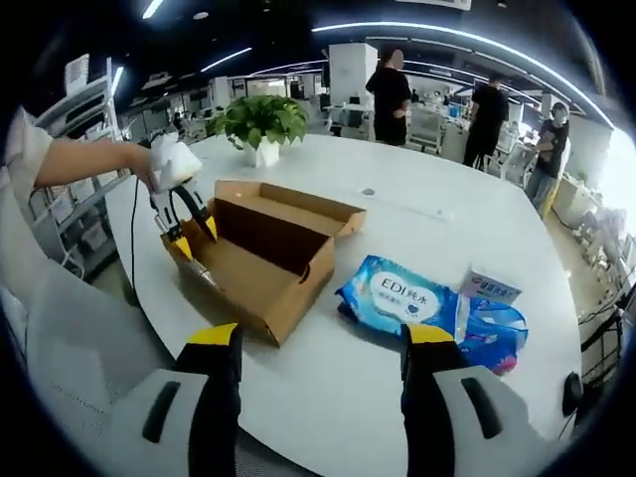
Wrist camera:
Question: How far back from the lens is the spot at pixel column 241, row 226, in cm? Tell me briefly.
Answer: I'd say 40 cm.

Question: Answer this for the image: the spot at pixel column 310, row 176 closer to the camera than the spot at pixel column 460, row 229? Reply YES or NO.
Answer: NO

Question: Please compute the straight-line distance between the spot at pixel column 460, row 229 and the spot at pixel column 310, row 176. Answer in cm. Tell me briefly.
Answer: 49 cm

